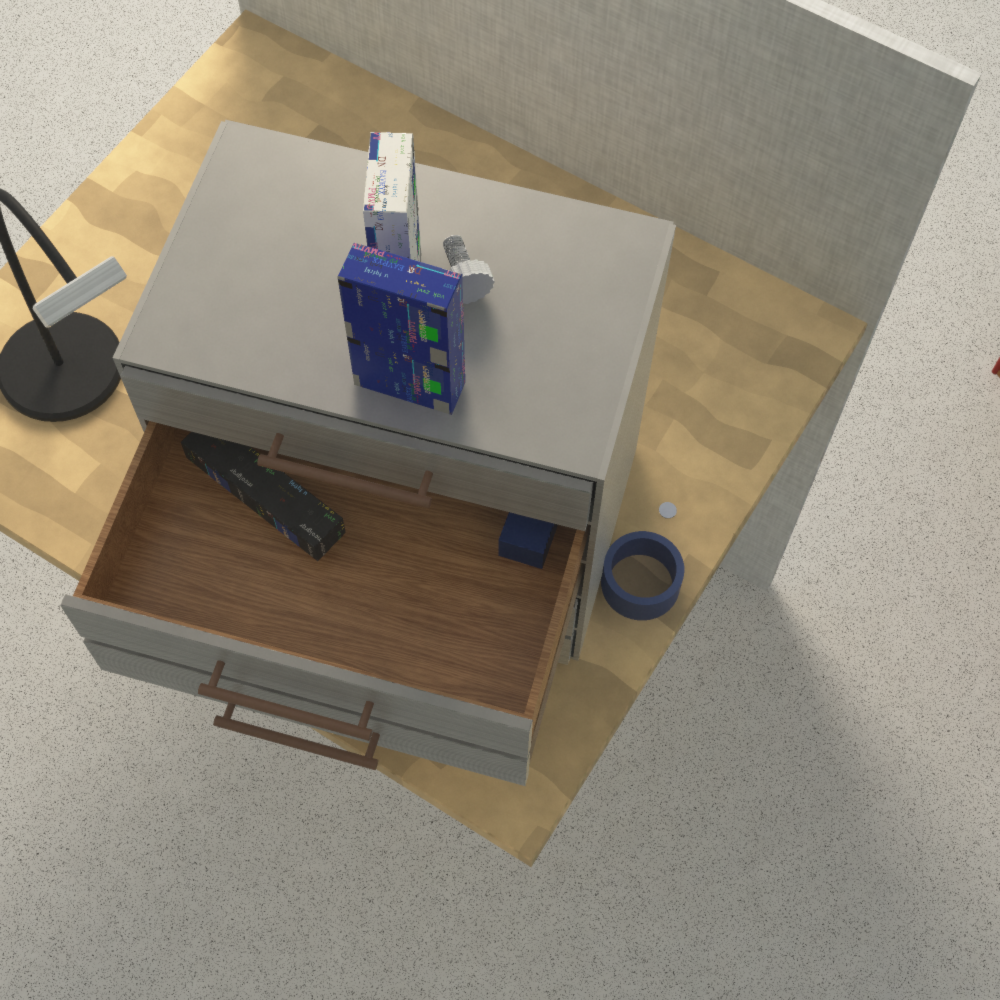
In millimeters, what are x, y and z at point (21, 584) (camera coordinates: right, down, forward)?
(-868, 153, 2786)

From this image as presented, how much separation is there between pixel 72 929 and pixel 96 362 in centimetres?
106.1

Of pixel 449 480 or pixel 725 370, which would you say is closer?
pixel 449 480

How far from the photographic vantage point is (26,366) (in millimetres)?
1944

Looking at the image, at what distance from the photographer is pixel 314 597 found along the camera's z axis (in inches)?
59.81

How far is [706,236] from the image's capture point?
2.047 meters

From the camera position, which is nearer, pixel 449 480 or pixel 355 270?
pixel 355 270

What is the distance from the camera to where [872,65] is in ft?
5.394

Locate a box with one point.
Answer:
(404,327)

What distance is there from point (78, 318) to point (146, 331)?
0.576m

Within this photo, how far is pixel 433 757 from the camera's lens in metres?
1.529

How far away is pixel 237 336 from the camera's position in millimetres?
1443

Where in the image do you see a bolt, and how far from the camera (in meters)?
[470, 270], 1.420 meters

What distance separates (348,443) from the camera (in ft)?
4.683

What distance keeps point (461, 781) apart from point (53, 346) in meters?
0.742

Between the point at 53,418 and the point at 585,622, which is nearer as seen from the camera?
the point at 585,622

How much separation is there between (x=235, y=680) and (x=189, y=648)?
0.245 ft

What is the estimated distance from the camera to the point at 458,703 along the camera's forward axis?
1.388 m

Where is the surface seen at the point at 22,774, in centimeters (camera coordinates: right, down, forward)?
(-81.7, 47.0, 262.9)
